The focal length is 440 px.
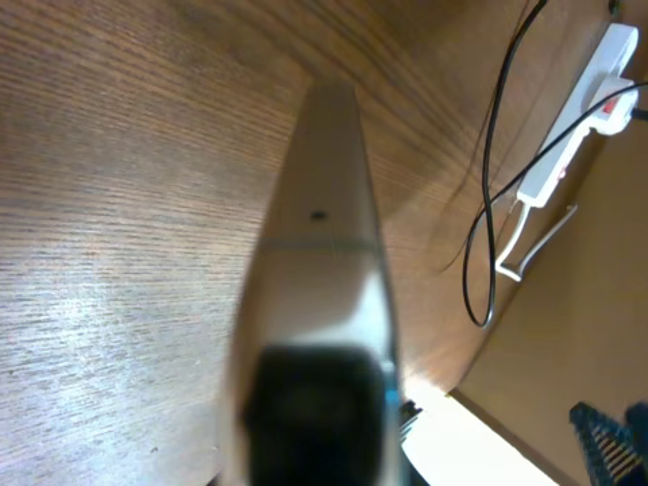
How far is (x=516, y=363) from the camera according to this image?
2.820 ft

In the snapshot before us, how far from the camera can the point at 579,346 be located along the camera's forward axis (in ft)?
2.62

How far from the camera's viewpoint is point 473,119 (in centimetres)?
31.6

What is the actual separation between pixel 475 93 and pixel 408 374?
36.4 centimetres

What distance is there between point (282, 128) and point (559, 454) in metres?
0.89

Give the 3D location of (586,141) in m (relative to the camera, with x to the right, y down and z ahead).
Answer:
(0.406, -0.158, 0.667)

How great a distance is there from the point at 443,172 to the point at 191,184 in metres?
0.21

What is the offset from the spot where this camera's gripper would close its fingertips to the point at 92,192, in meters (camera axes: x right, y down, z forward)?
(-0.073, -0.050, 0.043)

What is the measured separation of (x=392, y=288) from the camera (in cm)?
35.8

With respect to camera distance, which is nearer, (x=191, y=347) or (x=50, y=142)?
(x=50, y=142)

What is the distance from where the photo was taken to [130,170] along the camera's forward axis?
0.470ft

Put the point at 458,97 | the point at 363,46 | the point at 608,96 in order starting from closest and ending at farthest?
the point at 363,46 < the point at 458,97 < the point at 608,96

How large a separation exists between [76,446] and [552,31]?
420 millimetres

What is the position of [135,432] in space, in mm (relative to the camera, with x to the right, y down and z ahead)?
(-90, 91, 209)

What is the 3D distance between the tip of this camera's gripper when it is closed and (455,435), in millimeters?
940

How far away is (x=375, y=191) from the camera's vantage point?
0.866ft

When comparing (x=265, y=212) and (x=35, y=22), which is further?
(x=265, y=212)

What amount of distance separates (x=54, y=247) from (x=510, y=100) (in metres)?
0.34

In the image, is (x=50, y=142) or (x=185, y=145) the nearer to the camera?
(x=50, y=142)

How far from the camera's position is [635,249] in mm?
765

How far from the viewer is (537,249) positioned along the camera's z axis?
0.80m

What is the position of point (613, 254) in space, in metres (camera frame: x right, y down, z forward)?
(0.528, 0.021, 0.783)

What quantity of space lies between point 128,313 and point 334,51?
135 millimetres

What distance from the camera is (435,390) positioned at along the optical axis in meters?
0.73

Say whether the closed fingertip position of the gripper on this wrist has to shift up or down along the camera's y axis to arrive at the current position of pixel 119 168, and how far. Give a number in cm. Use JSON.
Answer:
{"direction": "up", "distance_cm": 5.8}

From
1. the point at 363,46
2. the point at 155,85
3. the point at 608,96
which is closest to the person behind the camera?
the point at 155,85

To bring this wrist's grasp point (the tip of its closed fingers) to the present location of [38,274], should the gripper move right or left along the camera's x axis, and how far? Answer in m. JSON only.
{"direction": "left", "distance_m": 0.090}
